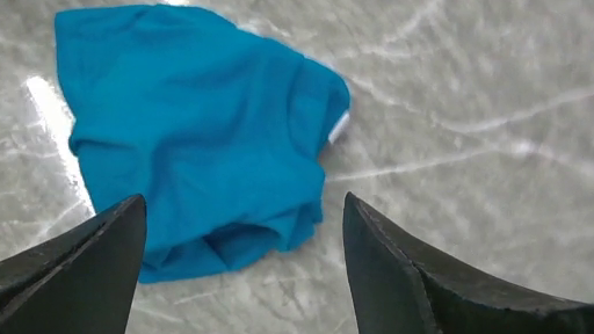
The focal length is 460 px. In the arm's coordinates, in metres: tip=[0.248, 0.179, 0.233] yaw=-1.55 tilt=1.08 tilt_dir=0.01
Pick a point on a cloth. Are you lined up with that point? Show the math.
Cloth: pixel (204, 117)
Going straight down, the gripper lands at: (246, 225)
Error right in the image ≈ -0.027 m
Error up in the image ≈ 0.068 m
Image right, in the arm's axes = (cos(yaw), sin(yaw)) = (cos(-1.55), sin(-1.55)) = (0.021, -1.000)
Image up, in the arm's axes = (-sin(yaw), cos(yaw)) = (1.000, 0.021)
Move = error right · image right + error up · image up = -0.027 · (0.021, -1.000) + 0.068 · (1.000, 0.021) = (0.067, 0.028) m
Target = tip + move = (0.248, 0.179) + (0.067, 0.028) = (0.315, 0.207) m
Length of the move = √(0.067² + 0.028²) = 0.073 m
Lined up (within 0.02 m)? 0.073 ≥ 0.02, so no
